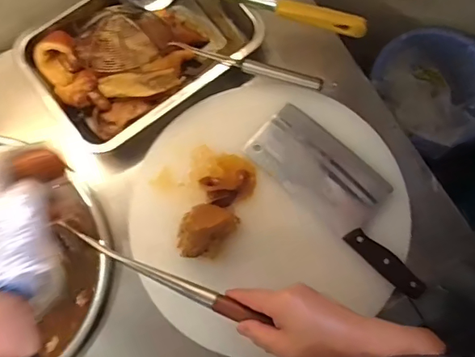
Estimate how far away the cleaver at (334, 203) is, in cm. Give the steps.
Edges: (252, 137), (425, 290)
Actual size ~ 30.6 cm
Size in pixels = sqrt((425 - 252)**2 + (290 - 137)**2) = 231 px
Focal length ~ 470 px
Depth = focal length * actual size / size in pixels = 470 * 30.6 / 231 = 62.3 cm
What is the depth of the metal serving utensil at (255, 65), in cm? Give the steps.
Edges: (171, 45), (323, 84)
Actual size ~ 22.0 cm
Size in pixels = sqrt((323 - 171)**2 + (84 - 45)**2) = 157 px
Depth = focal length * actual size / size in pixels = 470 * 22.0 / 157 = 65.9 cm
